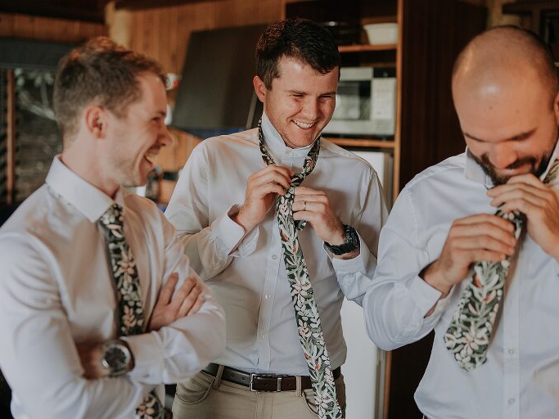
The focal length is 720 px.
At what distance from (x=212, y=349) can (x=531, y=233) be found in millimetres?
702

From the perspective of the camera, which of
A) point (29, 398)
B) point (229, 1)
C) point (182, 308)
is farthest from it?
point (229, 1)

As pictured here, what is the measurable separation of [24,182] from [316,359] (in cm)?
464

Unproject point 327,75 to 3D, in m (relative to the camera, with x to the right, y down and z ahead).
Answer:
(0.13, -0.36, 1.92)

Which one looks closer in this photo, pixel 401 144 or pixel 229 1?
pixel 401 144

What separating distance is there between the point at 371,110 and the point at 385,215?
1.58 meters

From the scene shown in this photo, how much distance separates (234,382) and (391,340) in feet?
1.71

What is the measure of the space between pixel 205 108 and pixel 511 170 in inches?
144

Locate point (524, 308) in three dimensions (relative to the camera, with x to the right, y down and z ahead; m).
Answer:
(0.53, 0.21, 1.55)

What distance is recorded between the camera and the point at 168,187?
5.60 metres

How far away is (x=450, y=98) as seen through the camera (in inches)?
146

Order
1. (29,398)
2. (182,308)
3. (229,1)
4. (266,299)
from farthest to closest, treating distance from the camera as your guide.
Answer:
(229,1) > (266,299) > (182,308) > (29,398)

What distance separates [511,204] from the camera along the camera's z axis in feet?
4.68

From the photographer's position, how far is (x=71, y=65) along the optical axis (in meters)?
1.45

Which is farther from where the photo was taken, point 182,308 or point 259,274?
point 259,274

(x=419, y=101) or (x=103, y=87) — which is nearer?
(x=103, y=87)

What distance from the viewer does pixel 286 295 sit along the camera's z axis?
200 centimetres

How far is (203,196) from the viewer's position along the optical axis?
2.11m

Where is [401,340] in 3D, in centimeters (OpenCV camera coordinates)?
(28, 30, 167)

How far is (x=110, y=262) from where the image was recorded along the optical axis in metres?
1.47

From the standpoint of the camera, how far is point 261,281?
201 centimetres

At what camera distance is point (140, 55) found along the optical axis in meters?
1.49

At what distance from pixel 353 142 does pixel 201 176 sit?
70.2 inches
